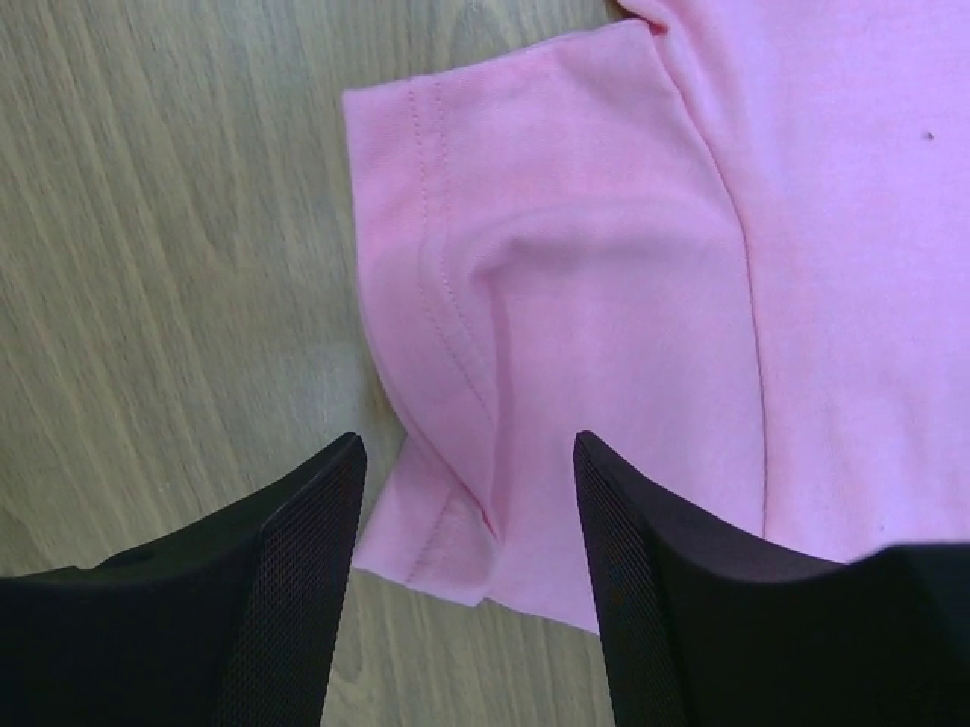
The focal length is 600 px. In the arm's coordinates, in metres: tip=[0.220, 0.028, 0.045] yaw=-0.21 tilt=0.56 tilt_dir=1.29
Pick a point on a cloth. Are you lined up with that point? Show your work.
Cloth: at (672, 230)
Where the gripper would land: (466, 422)
Error right in the image ≈ 0.056 m
Error up in the image ≈ 0.050 m
Image right, in the arm's axes = (cos(yaw), sin(yaw)) = (cos(-0.21), sin(-0.21)) = (0.978, -0.208)
Image up, in the arm's axes = (-sin(yaw), cos(yaw)) = (0.208, 0.978)
Move = error right × image right + error up × image up = 0.056 × (0.978, -0.208) + 0.050 × (0.208, 0.978) = (0.065, 0.037) m
Goal = tip + move = (0.220, 0.028) + (0.065, 0.037) = (0.285, 0.065) m
Distance to move = √(0.065² + 0.037²) = 0.075 m
Lined up (within 0.02 m)? 0.075 ≥ 0.02, so no
